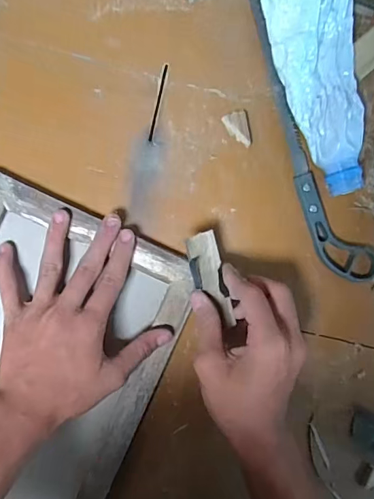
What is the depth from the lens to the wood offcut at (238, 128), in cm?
39.7
